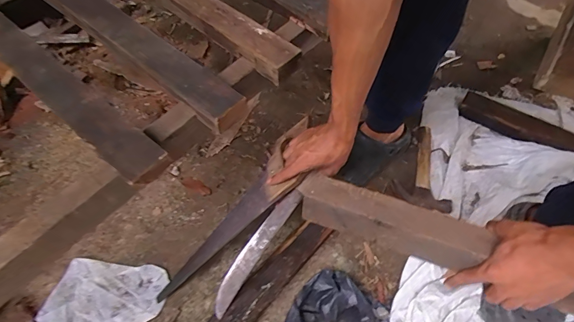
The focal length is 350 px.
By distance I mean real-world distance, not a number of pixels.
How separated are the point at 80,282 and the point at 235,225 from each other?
31.7cm

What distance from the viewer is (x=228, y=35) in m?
0.58

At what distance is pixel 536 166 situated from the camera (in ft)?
2.52

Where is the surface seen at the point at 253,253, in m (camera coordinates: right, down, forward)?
(-0.058, 0.160, 0.609)

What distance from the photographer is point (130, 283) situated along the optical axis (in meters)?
0.67

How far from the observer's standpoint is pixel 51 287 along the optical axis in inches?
26.25

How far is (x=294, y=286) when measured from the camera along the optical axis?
0.66 m

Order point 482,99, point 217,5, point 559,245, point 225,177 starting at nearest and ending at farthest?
1. point 559,245
2. point 217,5
3. point 225,177
4. point 482,99

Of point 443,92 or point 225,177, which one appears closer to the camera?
point 225,177

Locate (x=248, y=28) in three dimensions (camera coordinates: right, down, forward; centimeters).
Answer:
(-6.4, -22.2, 58.6)

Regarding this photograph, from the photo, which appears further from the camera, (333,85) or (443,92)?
(443,92)

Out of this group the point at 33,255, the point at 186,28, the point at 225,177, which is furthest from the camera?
the point at 186,28

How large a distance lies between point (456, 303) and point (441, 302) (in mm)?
35

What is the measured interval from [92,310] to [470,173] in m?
0.82

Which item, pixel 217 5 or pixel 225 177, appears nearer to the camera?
pixel 217 5

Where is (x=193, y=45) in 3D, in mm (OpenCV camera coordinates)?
(-273, -343, 1038)

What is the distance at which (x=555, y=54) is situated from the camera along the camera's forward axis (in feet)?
2.98

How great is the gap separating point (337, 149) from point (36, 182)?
2.189 ft

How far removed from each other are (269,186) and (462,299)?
1.287ft

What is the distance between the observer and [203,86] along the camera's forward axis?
528 mm

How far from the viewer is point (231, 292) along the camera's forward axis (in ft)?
1.98

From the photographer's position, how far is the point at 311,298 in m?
0.62

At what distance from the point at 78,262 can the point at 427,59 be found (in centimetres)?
72.5
